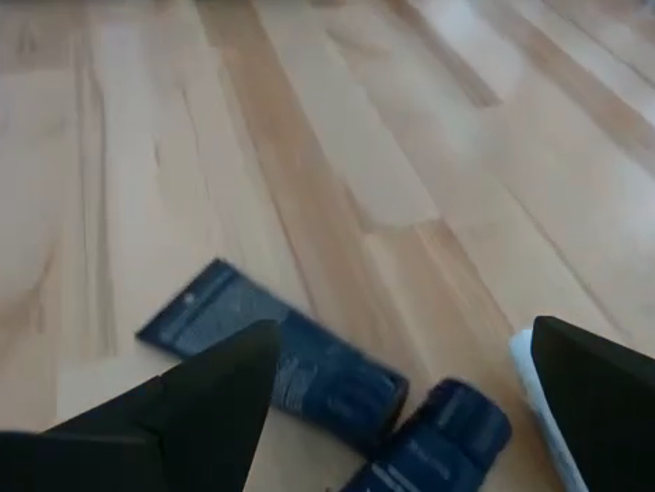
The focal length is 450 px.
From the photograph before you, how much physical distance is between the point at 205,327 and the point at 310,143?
0.419 feet

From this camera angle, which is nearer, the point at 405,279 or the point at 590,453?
the point at 590,453

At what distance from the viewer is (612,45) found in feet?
1.14

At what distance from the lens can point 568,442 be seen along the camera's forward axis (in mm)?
87

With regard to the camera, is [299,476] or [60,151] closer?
[299,476]

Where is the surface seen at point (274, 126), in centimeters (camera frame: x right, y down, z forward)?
(-3.0, -7.0, 26.7)

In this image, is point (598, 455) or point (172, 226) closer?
point (598, 455)

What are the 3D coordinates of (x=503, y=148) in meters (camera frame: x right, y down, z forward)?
(0.105, -0.058, 0.259)

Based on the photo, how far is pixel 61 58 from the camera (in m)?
0.31

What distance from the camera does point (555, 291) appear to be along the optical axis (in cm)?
19.7

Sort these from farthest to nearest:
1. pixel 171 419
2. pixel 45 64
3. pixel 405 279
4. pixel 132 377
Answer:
pixel 45 64
pixel 405 279
pixel 132 377
pixel 171 419

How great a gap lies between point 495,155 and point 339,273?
0.12 metres

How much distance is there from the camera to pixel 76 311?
19.0 cm

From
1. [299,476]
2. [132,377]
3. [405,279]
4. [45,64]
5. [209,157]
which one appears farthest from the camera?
[45,64]

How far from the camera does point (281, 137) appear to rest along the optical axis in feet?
0.86

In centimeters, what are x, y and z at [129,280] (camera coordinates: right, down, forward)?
(-8.4, 1.5, 20.0)

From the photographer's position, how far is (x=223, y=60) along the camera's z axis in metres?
0.31

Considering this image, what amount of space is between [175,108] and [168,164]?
49 millimetres

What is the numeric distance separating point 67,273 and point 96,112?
11.5cm

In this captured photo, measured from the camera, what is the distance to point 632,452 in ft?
0.22

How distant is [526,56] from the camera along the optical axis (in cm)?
32.8

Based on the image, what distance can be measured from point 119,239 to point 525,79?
0.28 meters

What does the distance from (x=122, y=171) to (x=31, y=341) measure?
97mm
